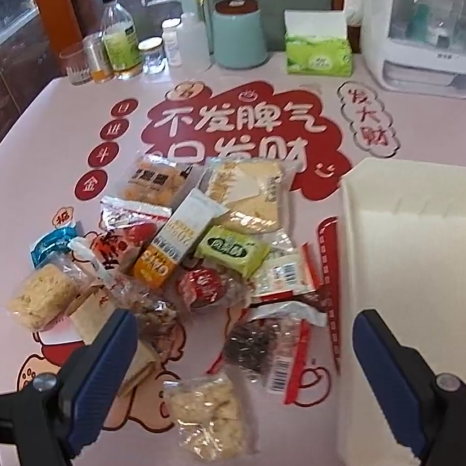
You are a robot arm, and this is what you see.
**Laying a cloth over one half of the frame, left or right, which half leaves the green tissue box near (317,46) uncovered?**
Left

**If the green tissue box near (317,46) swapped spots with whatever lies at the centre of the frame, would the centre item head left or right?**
Right

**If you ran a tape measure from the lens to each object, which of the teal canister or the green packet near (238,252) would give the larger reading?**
The teal canister

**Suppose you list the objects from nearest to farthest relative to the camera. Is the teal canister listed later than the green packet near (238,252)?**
Yes

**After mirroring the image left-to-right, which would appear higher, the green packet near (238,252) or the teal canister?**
The teal canister

